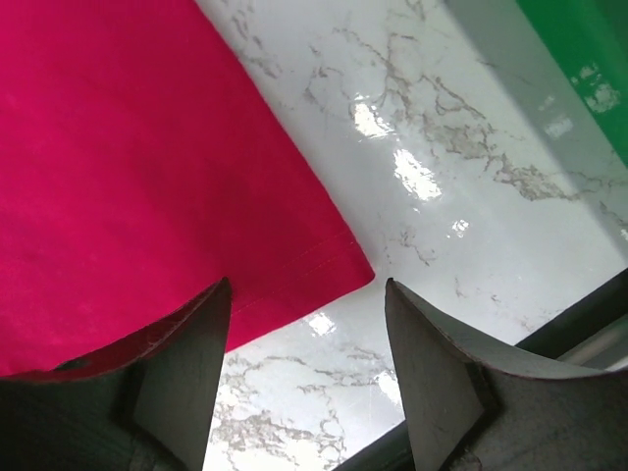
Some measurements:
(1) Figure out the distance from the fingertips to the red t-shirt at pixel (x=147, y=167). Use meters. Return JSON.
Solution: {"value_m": 0.075}
